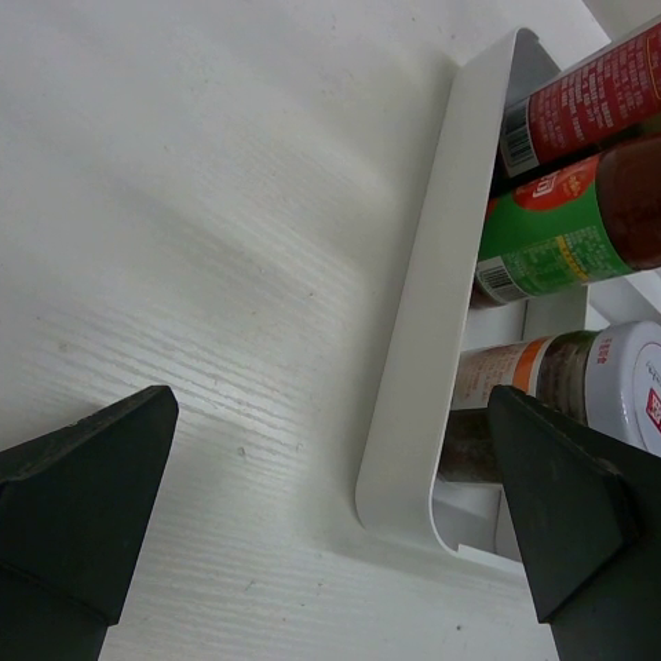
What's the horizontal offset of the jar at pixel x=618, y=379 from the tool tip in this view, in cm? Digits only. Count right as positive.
9
